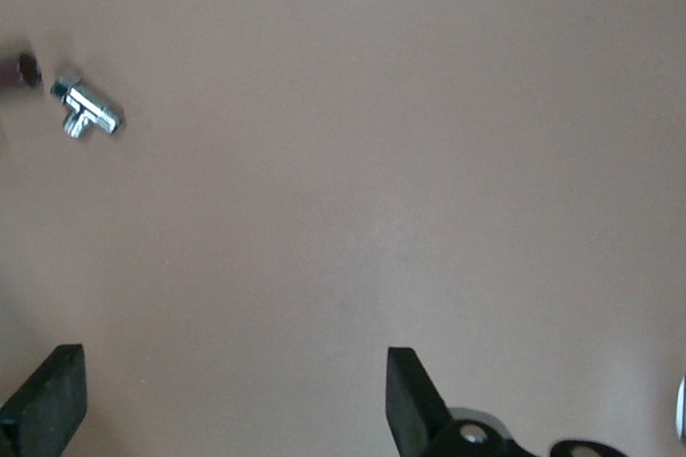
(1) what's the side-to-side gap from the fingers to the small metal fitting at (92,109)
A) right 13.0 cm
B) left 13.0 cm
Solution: B
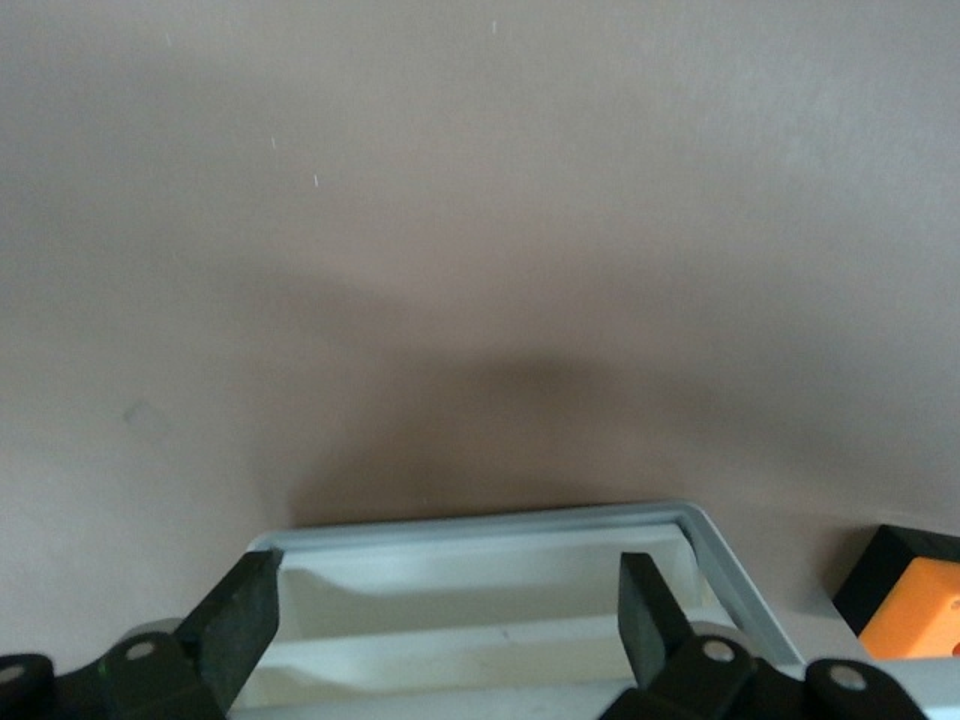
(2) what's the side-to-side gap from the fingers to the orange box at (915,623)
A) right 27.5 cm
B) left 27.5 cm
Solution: A
